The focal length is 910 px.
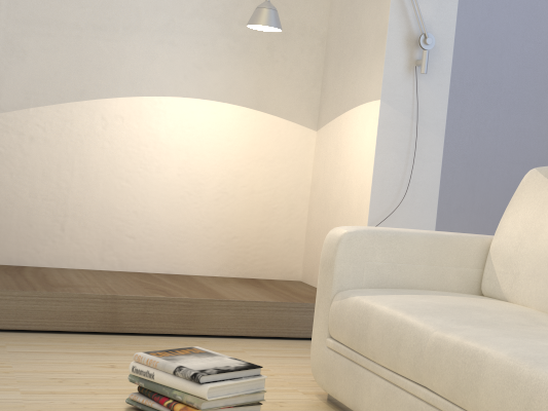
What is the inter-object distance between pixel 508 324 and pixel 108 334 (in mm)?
1813

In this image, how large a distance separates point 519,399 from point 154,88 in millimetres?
2850

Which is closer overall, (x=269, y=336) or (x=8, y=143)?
(x=269, y=336)

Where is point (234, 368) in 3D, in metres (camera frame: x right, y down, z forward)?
(-0.11, 0.46, 2.64)

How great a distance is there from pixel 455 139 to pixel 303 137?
2015 mm

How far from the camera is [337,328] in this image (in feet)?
9.59

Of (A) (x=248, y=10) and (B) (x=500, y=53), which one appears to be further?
(B) (x=500, y=53)

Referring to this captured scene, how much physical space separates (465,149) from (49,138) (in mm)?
3201

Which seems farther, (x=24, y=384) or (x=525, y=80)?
(x=525, y=80)

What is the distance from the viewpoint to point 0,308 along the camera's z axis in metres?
3.58

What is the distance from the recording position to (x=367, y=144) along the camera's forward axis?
414 cm

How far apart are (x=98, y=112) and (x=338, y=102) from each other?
1.16m

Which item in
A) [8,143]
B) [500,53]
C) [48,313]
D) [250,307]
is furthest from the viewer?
[500,53]

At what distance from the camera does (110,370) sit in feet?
10.4

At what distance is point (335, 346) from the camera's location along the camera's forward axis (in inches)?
116

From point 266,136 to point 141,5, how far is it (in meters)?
0.90

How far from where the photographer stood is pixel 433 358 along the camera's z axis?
236 centimetres

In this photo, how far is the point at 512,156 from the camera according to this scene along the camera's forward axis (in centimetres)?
654

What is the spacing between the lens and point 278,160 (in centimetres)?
467

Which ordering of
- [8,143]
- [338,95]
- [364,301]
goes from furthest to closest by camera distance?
[338,95] → [8,143] → [364,301]

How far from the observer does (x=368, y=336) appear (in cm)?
269

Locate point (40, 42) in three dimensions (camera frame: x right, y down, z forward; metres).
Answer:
(-1.08, -0.75, 4.23)

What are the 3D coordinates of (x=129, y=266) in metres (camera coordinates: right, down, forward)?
(-0.69, 0.29, 4.46)
